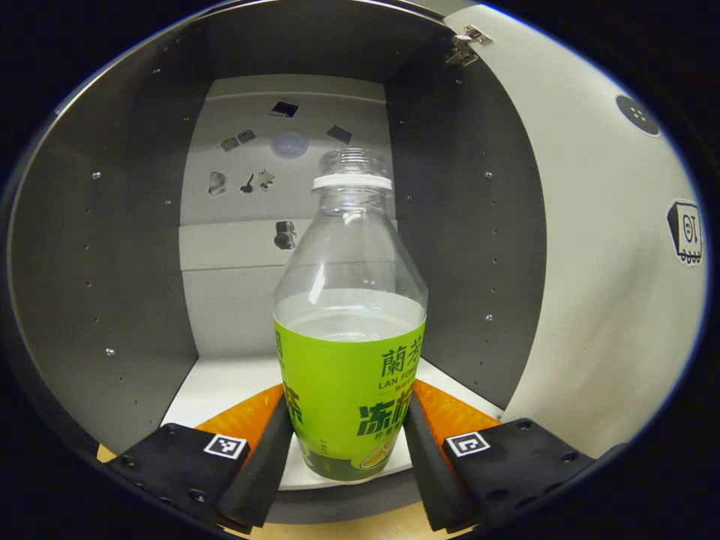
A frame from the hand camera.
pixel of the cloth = not visible
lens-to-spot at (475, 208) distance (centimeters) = 23.2
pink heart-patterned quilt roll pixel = not in view
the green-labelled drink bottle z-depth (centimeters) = 7.8
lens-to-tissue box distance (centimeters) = tissue box not found
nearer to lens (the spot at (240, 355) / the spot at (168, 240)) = spot at (168, 240)
